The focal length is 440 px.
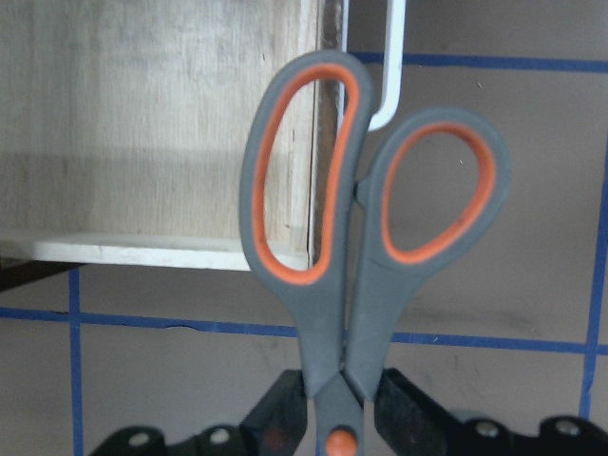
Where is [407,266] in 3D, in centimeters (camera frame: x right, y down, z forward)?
(3.2, 1.1, 13.8)

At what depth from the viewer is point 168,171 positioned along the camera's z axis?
0.272m

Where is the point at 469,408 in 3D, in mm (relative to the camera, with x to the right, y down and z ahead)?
(152, 165, 406)

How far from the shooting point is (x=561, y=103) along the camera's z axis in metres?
0.372

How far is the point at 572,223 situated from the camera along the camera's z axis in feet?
1.255

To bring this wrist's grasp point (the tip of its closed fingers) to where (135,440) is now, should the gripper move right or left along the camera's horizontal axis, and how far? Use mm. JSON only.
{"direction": "left", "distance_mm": 53}

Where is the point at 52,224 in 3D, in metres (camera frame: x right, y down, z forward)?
(-0.157, -0.003, 0.274)

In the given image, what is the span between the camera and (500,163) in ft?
0.459

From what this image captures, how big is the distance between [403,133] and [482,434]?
0.085 metres

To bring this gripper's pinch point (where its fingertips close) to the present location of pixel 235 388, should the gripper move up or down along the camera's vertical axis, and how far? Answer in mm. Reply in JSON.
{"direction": "down", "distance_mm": 92}

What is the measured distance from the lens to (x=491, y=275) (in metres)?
0.391

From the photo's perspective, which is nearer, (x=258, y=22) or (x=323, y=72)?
(x=323, y=72)

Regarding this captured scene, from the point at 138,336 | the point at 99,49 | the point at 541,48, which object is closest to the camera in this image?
the point at 99,49

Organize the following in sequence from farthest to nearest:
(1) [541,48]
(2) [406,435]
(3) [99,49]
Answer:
(1) [541,48] > (3) [99,49] > (2) [406,435]

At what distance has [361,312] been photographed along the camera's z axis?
141 mm

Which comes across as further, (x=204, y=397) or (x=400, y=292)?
(x=204, y=397)

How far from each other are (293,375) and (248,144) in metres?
0.077

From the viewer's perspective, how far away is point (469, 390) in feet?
1.327

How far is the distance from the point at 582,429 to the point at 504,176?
0.247 ft

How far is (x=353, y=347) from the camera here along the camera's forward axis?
0.480 ft

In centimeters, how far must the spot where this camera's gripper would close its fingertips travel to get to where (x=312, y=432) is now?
28.1

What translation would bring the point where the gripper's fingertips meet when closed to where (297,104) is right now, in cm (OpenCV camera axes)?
(-1.6, -13.0, 9.3)

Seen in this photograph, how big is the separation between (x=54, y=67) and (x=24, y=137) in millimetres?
46

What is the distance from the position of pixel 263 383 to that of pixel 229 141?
246mm

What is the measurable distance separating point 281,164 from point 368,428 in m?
0.274

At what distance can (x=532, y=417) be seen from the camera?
404 mm

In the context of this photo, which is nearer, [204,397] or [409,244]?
[409,244]
